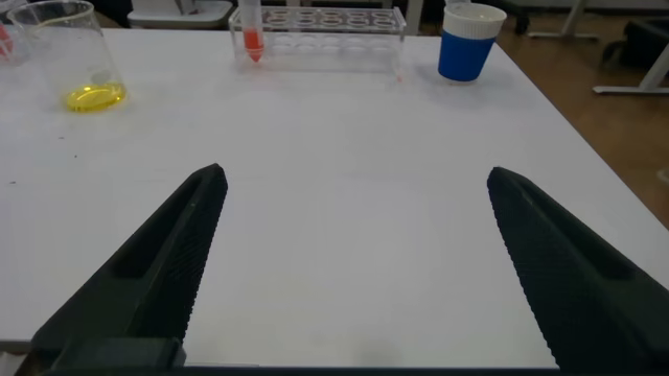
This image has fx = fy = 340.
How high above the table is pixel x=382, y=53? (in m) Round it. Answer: 0.03 m
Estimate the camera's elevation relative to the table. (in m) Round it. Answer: 0.23 m
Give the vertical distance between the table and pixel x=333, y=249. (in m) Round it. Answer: 0.00 m
